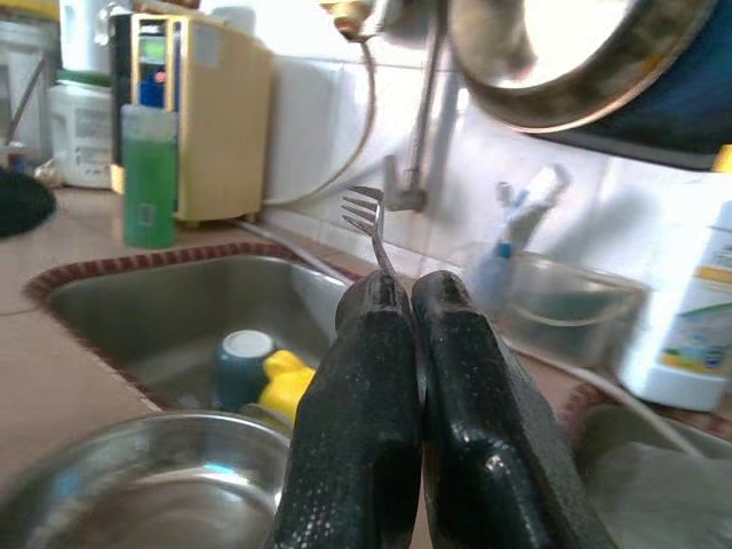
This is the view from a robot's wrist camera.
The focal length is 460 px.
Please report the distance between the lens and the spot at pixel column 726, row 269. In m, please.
0.363 m

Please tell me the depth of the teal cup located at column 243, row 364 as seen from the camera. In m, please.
0.506 m

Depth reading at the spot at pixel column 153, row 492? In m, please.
0.231 m

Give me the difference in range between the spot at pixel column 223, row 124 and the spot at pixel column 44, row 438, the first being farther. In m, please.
0.405 m

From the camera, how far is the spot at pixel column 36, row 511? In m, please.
0.195 m

